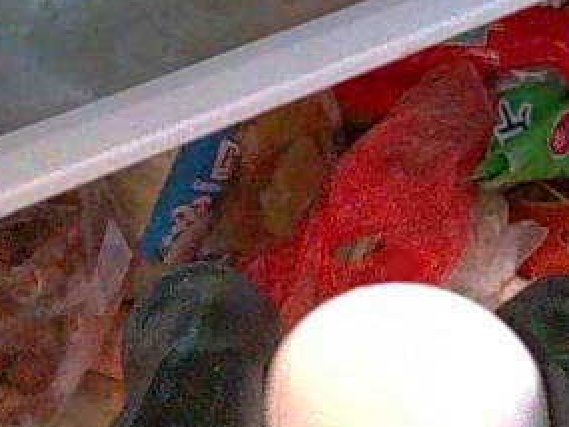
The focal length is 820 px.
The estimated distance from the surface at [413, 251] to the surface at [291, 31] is 0.149 m.
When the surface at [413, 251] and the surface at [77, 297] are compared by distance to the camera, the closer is the surface at [77, 297].
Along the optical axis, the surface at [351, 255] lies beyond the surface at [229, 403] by 0.364 m.
